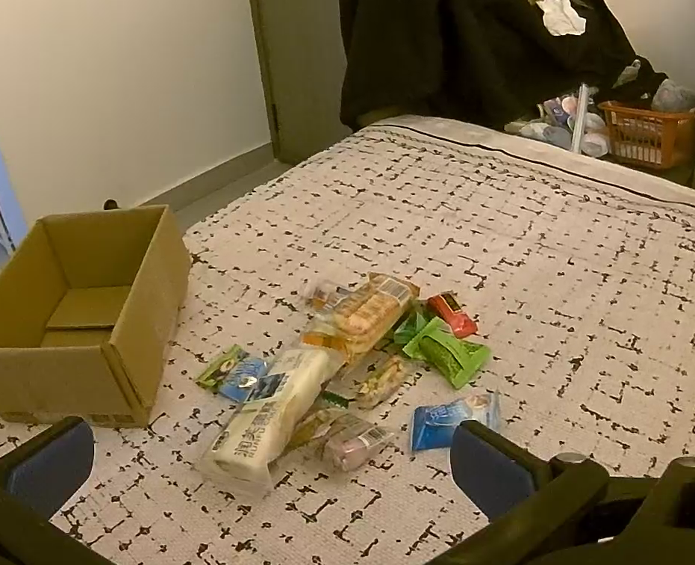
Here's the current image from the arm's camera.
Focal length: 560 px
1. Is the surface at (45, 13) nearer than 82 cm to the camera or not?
no
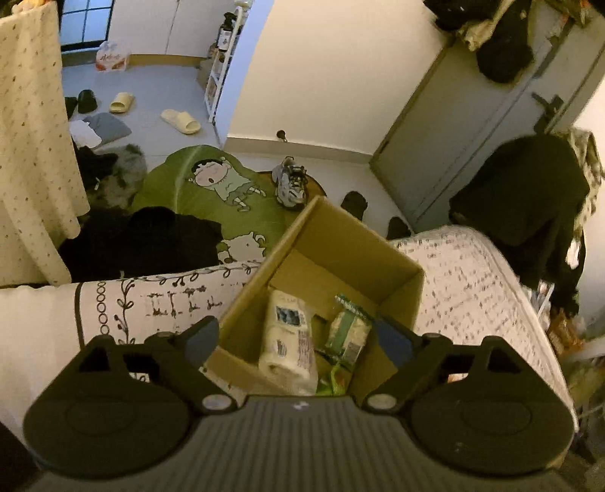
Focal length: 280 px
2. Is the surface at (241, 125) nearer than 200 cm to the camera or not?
yes
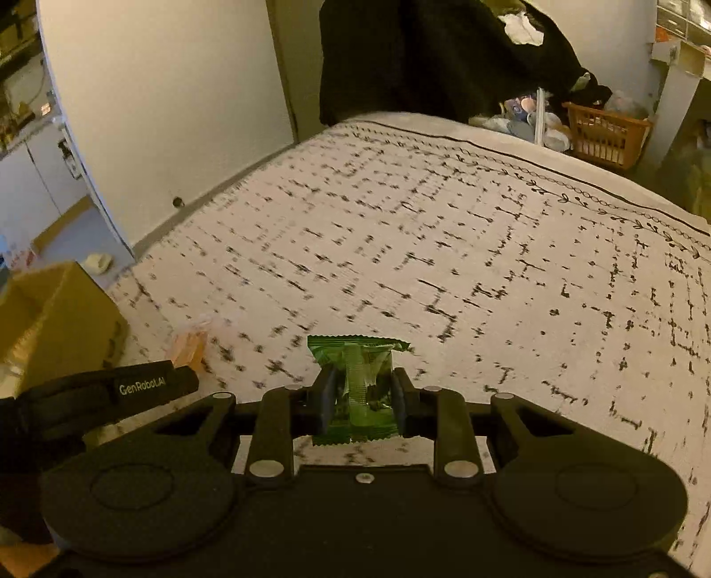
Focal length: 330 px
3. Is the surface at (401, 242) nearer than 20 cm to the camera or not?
no
